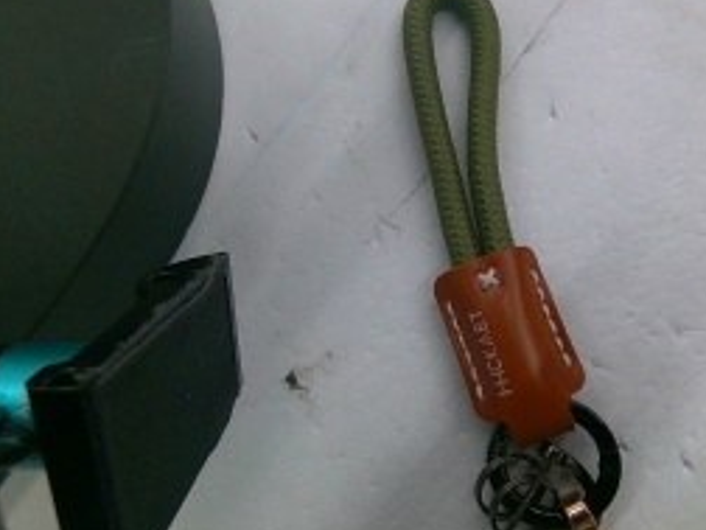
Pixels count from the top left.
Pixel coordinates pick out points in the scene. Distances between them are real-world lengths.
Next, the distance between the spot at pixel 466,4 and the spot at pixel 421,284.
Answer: About 65 mm
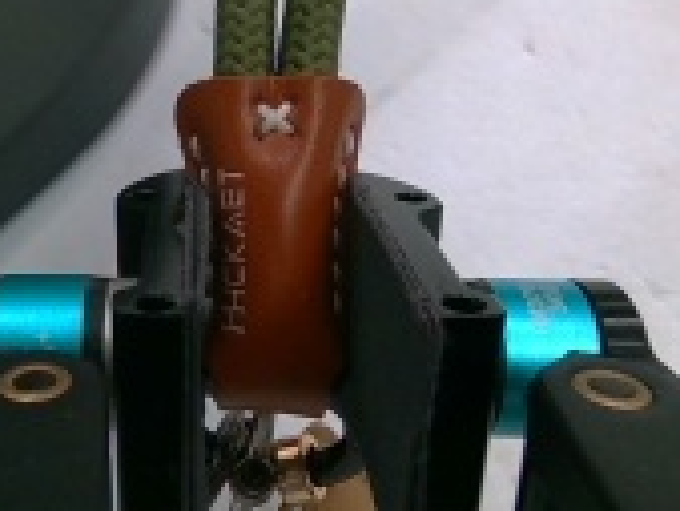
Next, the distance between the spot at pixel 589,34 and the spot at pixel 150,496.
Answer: About 159 mm
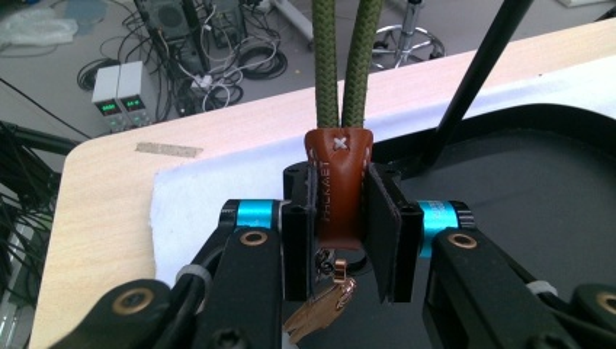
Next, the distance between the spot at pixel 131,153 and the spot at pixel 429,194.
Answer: About 274 mm
